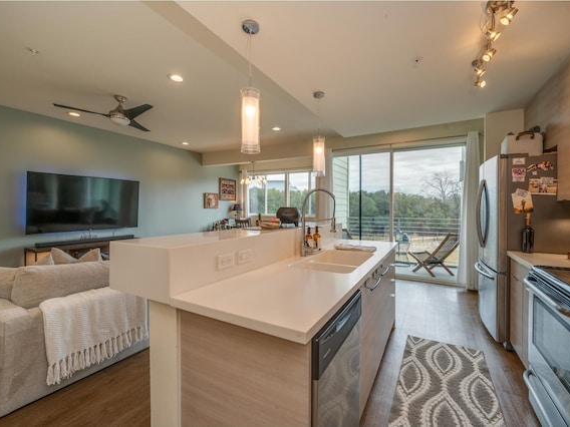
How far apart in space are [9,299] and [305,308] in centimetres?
216

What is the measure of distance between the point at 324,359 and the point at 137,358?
2037mm

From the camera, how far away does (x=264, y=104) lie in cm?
364

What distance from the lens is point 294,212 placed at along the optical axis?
2311 mm

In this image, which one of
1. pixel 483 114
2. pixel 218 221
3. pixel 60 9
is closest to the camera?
pixel 60 9

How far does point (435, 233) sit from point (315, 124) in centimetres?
278

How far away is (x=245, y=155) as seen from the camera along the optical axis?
20.7ft

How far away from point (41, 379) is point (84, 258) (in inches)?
37.0

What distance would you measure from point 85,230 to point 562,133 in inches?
259

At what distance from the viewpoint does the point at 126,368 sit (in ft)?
7.00

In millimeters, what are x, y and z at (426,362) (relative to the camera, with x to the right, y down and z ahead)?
(1181, 1235, 2134)

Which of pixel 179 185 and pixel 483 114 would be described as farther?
pixel 179 185

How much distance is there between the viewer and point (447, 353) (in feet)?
7.37

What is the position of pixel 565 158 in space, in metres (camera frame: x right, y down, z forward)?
(2.27, -0.44, 2.04)

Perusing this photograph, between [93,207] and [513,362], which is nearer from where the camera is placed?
[513,362]

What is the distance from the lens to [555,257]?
2064 millimetres

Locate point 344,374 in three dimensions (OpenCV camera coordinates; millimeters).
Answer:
(272, 726, 1176)

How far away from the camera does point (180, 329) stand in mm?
1173

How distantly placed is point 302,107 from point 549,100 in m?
2.64

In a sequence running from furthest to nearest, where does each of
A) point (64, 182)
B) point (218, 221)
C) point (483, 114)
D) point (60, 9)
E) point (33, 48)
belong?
point (218, 221), point (64, 182), point (483, 114), point (33, 48), point (60, 9)

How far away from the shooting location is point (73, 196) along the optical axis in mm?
4642

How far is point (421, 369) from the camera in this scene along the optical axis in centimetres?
205

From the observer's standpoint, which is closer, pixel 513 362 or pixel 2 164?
pixel 513 362
